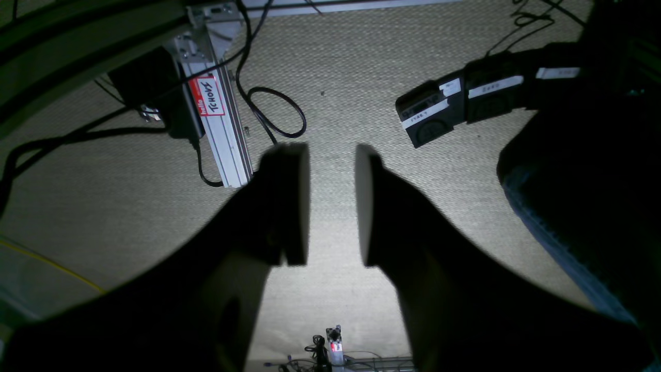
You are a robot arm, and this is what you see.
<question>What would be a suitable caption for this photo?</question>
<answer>A robot gripper hovers over a plain surface surrounded by metal rails, cables and dark equipment.</answer>
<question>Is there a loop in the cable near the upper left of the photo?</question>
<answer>Yes, a cable there curls into a loop.</answer>
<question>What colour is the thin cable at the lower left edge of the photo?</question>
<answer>The thin cable there is yellow.</answer>
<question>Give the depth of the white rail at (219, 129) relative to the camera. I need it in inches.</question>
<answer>Roughly 24.1 inches.</answer>
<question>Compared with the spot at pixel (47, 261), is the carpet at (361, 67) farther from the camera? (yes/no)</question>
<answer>no</answer>
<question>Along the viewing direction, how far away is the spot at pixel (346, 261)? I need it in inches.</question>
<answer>Roughly 39.4 inches.</answer>
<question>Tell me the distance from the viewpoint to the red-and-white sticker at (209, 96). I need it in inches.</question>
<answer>Estimated at 22.4 inches.</answer>
